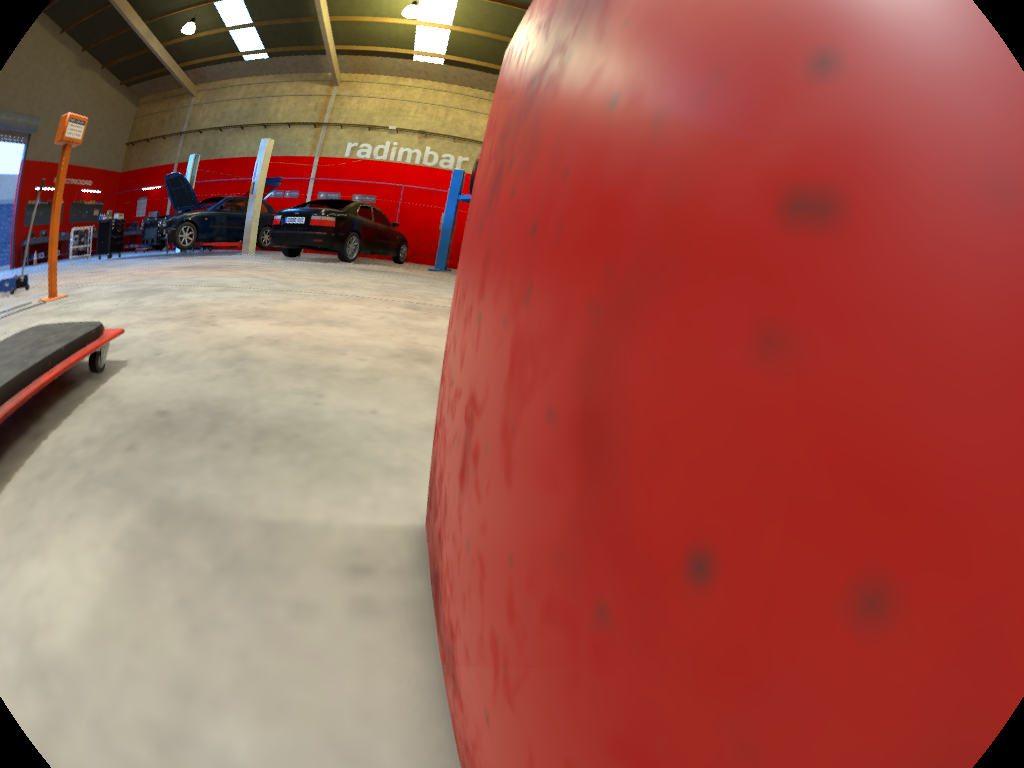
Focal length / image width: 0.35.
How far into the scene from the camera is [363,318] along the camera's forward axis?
5.027 feet

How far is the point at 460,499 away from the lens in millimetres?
199

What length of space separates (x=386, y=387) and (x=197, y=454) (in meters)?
0.473

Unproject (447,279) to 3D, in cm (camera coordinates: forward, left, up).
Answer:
(537.9, 99.8, 161.8)

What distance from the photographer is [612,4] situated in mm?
62

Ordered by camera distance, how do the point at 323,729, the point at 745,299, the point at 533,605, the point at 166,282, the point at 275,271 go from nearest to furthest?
the point at 745,299
the point at 533,605
the point at 323,729
the point at 166,282
the point at 275,271

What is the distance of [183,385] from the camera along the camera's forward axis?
0.573 meters

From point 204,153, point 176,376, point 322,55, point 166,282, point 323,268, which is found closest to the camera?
point 176,376

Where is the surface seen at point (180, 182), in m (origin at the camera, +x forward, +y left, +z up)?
(4.793, 7.537, 4.581)

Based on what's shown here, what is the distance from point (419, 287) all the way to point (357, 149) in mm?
10603

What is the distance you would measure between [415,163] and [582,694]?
13.374 m

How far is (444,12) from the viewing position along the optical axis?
19.710ft

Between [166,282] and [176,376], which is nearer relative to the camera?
[176,376]

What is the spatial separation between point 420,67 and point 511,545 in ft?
46.110

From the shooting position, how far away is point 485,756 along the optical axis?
107mm

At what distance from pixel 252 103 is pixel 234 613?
15948 mm

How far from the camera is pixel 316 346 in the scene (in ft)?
3.339

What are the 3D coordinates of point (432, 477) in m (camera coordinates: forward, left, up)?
(0.366, 0.084, -0.098)

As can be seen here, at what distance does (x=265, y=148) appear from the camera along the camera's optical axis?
5724mm

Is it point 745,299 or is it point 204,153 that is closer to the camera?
point 745,299

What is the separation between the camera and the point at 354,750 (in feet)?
0.480

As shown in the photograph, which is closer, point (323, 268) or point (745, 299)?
point (745, 299)

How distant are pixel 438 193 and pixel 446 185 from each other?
1.318ft
